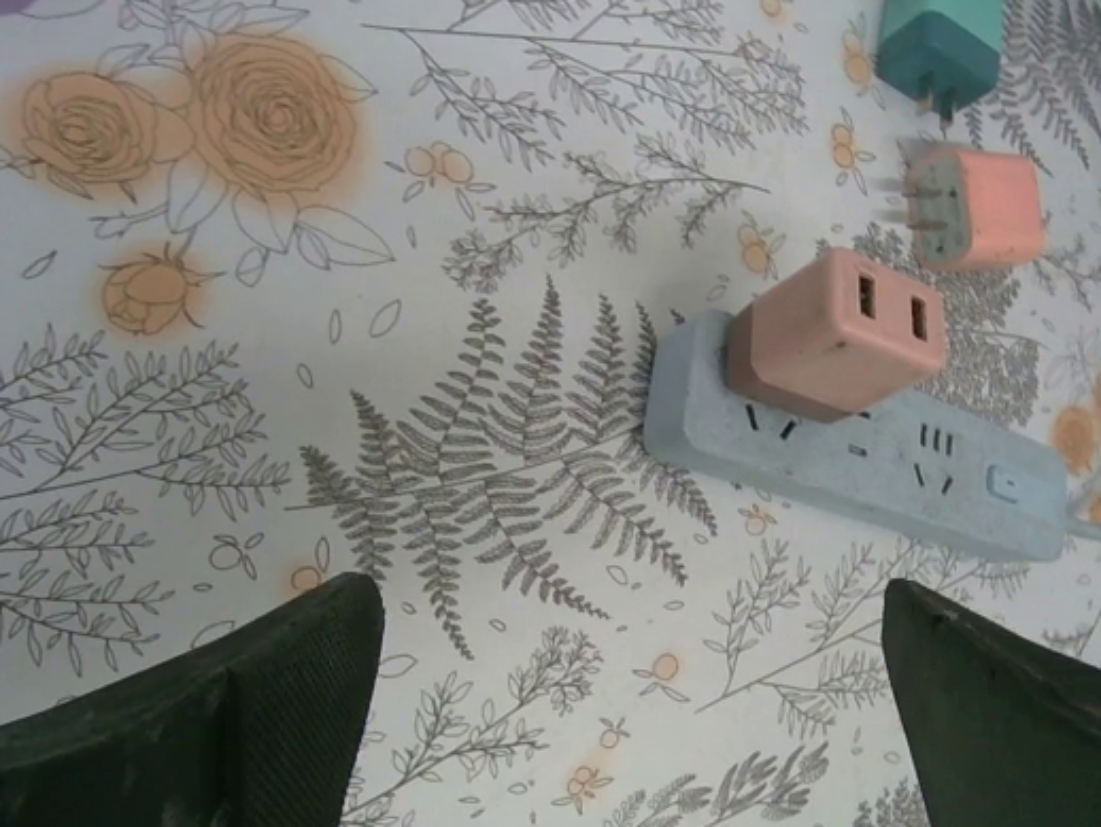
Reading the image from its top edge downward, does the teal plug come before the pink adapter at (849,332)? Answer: yes
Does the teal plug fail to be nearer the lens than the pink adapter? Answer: yes
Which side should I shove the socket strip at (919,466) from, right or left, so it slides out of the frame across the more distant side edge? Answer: right
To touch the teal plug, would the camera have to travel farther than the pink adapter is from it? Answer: yes
